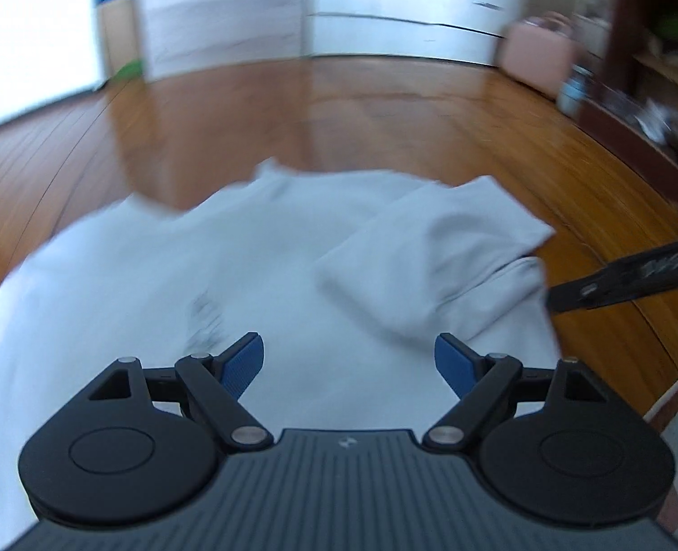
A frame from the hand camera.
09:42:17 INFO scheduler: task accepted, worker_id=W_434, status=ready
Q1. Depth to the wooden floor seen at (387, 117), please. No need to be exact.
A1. 53 cm

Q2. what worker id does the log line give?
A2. W_434

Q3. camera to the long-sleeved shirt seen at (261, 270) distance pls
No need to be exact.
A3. 24 cm

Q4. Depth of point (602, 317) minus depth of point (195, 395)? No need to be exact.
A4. 19 cm

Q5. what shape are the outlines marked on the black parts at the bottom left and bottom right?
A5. they're round, like slightly flattened circles.

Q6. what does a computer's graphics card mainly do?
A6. renders images for the display

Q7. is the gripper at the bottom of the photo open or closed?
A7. the gripper is open.

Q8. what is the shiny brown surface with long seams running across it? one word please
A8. floor

